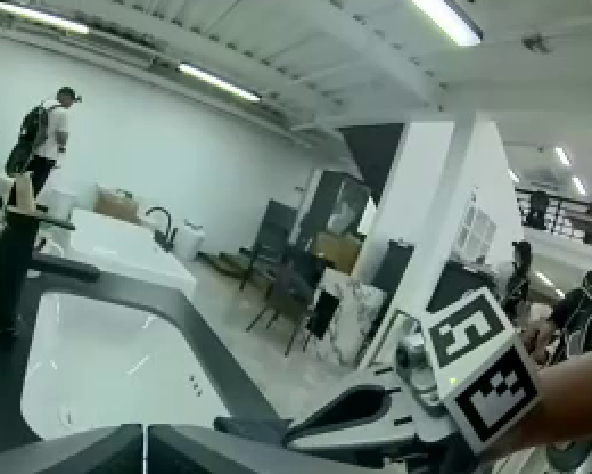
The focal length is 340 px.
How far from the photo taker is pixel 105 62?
4.043 metres

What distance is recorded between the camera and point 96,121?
4184 millimetres

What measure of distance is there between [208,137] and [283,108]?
1.196 meters

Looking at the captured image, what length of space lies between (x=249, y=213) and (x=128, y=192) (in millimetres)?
1911

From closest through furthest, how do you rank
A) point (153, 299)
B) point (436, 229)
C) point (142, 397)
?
point (142, 397), point (153, 299), point (436, 229)

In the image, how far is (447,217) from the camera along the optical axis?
325.8cm

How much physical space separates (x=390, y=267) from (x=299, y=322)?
121.9 centimetres

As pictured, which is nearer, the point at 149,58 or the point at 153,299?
the point at 153,299

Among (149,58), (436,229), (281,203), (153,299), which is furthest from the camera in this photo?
(281,203)

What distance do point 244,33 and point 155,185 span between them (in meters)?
2.419

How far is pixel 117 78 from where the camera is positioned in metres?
4.222

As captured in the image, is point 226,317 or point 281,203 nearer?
point 226,317

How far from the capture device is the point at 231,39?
12.801 ft

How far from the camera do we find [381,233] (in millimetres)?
4156

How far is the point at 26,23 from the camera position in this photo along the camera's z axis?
341.1 cm

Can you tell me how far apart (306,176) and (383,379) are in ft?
18.592

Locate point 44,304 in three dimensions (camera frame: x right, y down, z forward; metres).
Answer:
(-0.443, 0.125, 0.498)

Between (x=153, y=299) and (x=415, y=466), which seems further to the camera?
(x=153, y=299)

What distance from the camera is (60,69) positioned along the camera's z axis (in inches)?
149.66

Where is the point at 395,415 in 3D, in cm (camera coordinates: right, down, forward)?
(8.5, 13.4, 26.9)

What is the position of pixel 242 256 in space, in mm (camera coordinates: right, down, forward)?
(-836, 309, 5609)

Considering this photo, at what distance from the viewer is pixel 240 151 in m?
5.257

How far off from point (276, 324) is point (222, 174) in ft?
8.239
